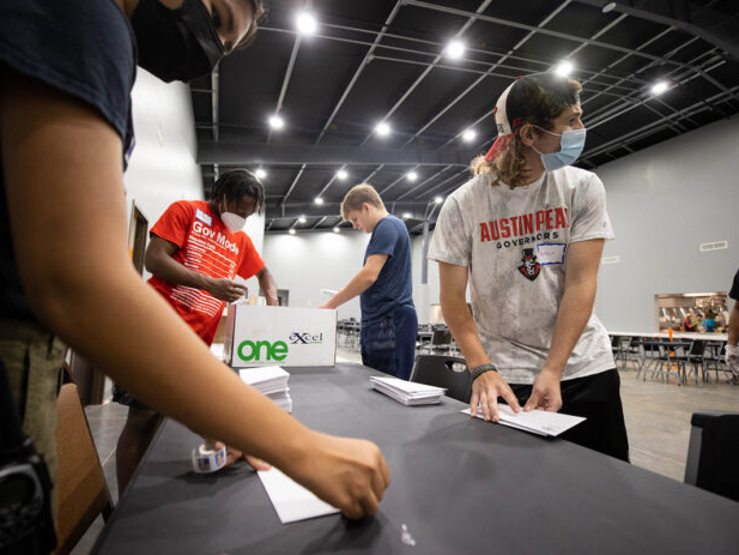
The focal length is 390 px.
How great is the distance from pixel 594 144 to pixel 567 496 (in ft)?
36.3

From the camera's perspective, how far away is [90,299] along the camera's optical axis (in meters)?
0.28

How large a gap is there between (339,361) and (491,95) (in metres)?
6.60

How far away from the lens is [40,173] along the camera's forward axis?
0.91 feet

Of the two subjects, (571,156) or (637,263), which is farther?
(637,263)

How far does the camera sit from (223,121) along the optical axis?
7.86m

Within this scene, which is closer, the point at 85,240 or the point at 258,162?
the point at 85,240

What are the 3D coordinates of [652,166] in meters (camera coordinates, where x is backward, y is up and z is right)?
(-9.52, 2.76, 7.01)

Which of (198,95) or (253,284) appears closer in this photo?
(198,95)

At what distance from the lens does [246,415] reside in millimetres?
330

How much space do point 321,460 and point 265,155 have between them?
858 cm

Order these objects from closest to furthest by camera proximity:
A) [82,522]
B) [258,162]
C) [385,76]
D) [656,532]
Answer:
1. [656,532]
2. [82,522]
3. [385,76]
4. [258,162]

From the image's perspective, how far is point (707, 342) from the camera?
6781 mm

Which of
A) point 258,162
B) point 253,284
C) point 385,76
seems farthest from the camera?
point 253,284

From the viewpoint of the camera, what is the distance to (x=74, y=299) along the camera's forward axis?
28 centimetres

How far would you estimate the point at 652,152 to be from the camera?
31.3ft

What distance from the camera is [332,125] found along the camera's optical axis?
26.4ft

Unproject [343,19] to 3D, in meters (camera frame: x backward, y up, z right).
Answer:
(-5.14, 3.43, -0.35)

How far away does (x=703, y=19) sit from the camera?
17.3ft

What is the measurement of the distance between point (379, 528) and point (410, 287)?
5.62 feet

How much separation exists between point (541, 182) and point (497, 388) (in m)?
0.66

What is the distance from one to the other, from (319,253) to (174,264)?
14.8 metres

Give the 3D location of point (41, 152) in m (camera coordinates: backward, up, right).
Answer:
(-0.28, 0.09, -0.23)
